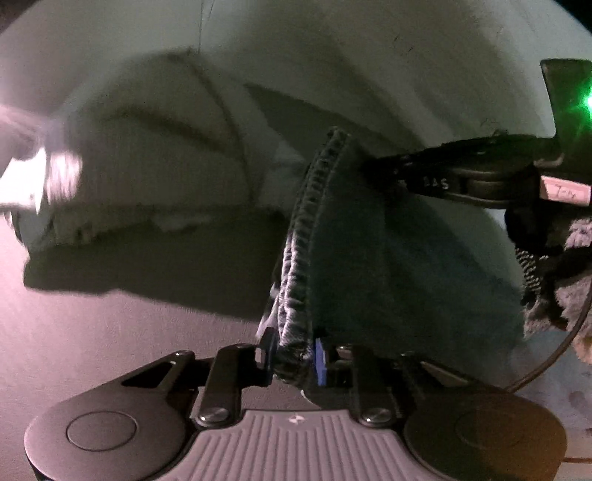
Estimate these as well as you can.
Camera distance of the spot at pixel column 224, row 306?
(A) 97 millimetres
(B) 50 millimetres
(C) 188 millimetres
C
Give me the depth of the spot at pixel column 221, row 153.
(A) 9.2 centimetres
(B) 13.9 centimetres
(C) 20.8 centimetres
C
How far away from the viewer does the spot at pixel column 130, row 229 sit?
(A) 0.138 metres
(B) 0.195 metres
B
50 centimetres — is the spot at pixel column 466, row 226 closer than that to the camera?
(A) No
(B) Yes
B
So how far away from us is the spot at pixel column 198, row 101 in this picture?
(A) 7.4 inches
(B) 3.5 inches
A
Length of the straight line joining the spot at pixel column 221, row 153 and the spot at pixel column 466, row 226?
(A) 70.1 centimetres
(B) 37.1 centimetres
B
